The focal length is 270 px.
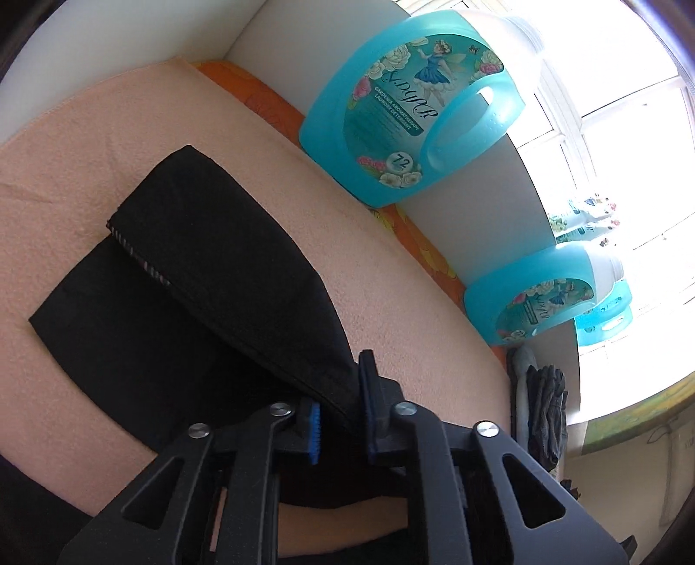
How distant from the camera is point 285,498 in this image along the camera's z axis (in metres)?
0.108

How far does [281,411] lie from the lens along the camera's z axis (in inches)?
2.99

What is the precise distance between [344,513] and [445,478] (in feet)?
0.423

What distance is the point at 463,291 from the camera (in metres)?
0.421

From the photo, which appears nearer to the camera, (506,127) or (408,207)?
(506,127)

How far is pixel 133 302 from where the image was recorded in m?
0.093

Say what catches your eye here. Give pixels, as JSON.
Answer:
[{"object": "peach towel", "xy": [130, 131]}]

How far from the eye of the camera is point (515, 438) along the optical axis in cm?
37.9

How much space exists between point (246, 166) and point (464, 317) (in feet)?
1.157

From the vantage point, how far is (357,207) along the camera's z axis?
10.65 inches

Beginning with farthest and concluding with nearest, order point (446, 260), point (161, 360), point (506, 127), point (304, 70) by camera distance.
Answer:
1. point (446, 260)
2. point (304, 70)
3. point (506, 127)
4. point (161, 360)

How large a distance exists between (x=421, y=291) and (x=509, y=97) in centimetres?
24.1

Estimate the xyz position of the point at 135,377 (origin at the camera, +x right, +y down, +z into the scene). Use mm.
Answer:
(-89, 39, 84)

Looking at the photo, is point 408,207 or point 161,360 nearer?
point 161,360

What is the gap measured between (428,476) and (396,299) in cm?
21.2

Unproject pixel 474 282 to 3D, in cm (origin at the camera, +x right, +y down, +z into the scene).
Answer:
(22.3, -0.9, 41.3)

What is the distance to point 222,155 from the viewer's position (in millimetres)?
171

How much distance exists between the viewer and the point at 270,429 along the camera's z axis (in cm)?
6.7
